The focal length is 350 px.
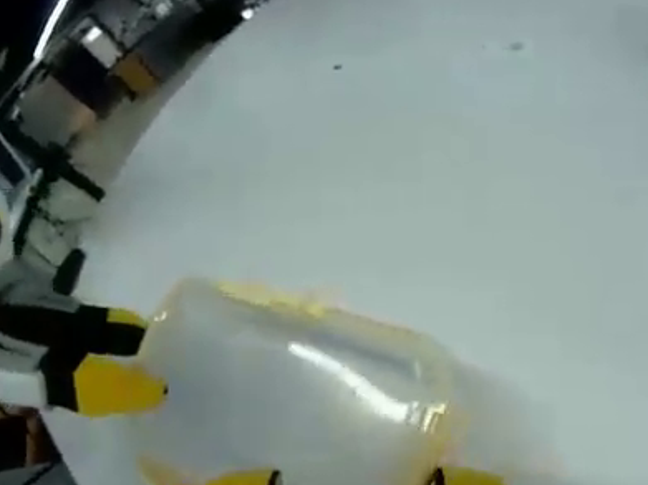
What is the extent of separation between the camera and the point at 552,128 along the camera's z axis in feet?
0.769

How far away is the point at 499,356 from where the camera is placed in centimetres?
16.7

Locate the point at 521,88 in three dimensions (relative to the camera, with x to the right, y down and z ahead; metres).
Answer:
(0.181, -0.157, 0.275)

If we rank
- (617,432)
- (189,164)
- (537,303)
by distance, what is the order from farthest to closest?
(189,164) > (537,303) > (617,432)

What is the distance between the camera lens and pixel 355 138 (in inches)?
13.11

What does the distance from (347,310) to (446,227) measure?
88 mm

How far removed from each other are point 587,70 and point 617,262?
9.26 inches

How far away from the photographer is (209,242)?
0.354 meters

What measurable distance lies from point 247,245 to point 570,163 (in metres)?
0.281

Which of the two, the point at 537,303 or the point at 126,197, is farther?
the point at 126,197

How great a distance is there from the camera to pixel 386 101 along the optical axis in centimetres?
34.8

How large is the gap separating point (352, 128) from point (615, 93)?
0.885 ft

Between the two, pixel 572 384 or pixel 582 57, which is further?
pixel 582 57

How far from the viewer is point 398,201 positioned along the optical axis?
0.263 m

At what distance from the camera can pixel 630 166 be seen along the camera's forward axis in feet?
0.600

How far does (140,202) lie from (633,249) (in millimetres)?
630

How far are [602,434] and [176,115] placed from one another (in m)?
0.883

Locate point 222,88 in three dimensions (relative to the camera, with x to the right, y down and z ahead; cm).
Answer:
(-20.9, -32.5, 65.9)

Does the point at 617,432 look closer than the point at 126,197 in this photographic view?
Yes

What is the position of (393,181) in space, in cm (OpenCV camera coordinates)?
(5.5, -5.0, 27.6)

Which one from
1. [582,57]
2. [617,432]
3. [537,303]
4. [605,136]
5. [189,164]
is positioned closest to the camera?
[617,432]

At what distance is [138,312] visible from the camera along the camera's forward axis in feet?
1.184

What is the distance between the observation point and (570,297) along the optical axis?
16.3 centimetres
